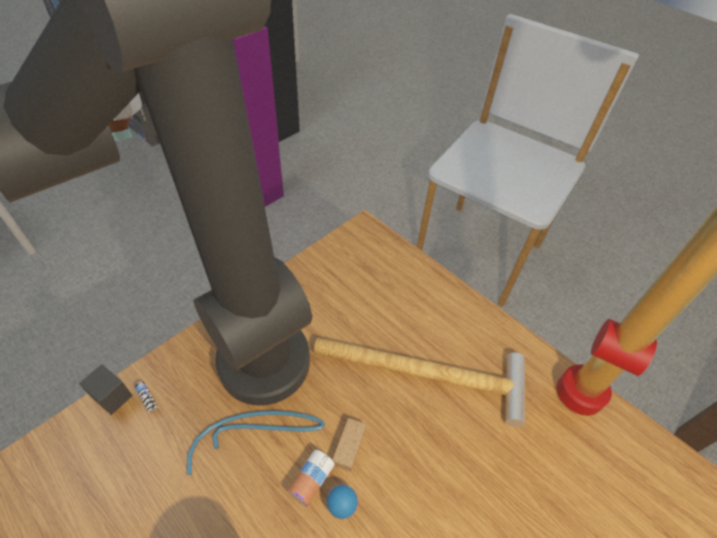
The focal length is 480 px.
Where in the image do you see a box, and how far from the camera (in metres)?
[349,445], 0.660 metres

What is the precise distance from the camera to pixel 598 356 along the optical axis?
632 millimetres

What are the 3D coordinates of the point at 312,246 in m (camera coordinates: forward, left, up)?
(0.914, 0.087, 0.043)

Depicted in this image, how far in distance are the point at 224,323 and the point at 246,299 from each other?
0.044 m

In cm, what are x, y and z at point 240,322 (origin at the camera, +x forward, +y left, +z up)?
(58.2, 14.2, -6.4)

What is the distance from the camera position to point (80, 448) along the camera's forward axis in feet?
2.170

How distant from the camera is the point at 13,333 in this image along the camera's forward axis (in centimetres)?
171.2

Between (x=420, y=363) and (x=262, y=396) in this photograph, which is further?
(x=420, y=363)

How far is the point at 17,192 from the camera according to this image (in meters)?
0.483

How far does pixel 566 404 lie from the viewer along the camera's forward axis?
723mm

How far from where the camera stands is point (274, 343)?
0.629 metres

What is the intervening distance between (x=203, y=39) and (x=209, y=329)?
0.383 meters

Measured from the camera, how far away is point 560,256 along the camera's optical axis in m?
2.058

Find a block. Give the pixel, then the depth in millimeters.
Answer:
[106, 389], 667 millimeters

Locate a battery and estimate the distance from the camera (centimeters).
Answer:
(146, 397), 69.7 centimeters

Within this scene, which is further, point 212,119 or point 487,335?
point 487,335

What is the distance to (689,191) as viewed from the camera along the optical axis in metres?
2.371

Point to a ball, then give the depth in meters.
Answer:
(341,501), 0.597 meters

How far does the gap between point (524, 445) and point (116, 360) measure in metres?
1.447

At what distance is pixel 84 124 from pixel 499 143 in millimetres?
1581

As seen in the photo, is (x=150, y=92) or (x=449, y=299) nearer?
(x=150, y=92)
